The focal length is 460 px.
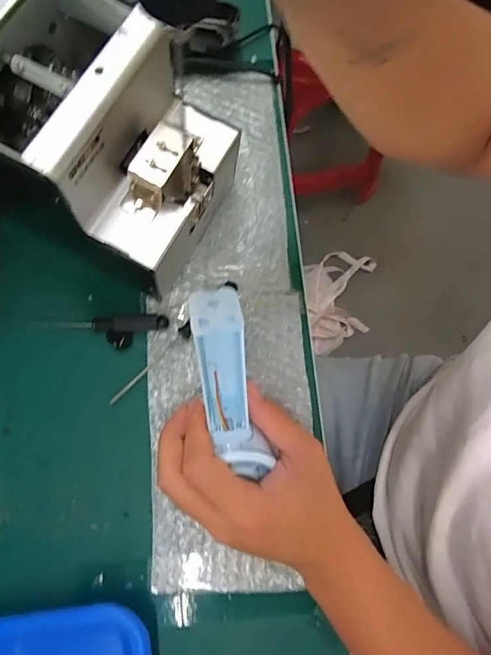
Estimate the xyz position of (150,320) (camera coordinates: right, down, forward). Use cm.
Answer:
(-7.6, -0.5, 35.4)

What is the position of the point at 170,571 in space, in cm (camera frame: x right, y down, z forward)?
(-5.4, 17.2, 32.3)

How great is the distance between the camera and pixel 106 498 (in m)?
0.336

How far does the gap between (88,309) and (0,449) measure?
0.407 feet

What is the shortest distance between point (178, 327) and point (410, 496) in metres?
0.248

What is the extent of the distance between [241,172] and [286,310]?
0.420ft

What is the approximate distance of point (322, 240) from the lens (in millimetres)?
1174

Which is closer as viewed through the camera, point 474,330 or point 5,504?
point 5,504

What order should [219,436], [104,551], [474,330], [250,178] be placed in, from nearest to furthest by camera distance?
[219,436] → [104,551] → [250,178] → [474,330]

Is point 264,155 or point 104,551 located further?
point 264,155

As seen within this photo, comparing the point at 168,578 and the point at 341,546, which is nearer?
the point at 341,546

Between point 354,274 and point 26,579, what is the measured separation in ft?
3.296

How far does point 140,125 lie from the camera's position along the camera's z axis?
0.304 metres

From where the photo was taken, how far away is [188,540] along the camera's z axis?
329 millimetres

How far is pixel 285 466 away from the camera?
284mm

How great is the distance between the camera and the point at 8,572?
30.2 centimetres

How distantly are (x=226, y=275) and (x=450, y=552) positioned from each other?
273 millimetres

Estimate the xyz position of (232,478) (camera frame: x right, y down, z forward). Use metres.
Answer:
(-0.008, 0.088, 0.269)

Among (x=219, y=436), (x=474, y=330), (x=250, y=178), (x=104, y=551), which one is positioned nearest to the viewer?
(x=219, y=436)

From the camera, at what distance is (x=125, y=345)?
1.175 feet

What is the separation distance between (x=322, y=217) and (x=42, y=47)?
0.960 metres

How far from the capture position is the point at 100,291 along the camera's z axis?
367 mm

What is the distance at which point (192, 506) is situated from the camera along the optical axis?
27.5 centimetres
